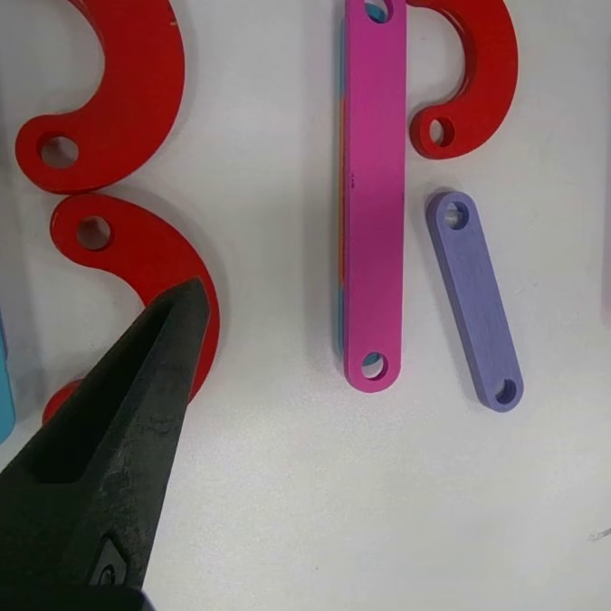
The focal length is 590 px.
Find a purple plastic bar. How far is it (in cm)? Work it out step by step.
Pixel: (456, 233)
Endpoints: (445, 193), (505, 411)
Size in the image = sqrt((505 - 445)**2 + (411 - 193)**2) = 226 px
Physical size ~ 8.6 cm
Distance from the camera = focal length * physical size / size in the image = 590 * 8.6 / 226 = 22.5 cm
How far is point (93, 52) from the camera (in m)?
0.157
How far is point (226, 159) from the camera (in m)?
0.176
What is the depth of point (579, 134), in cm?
23.5
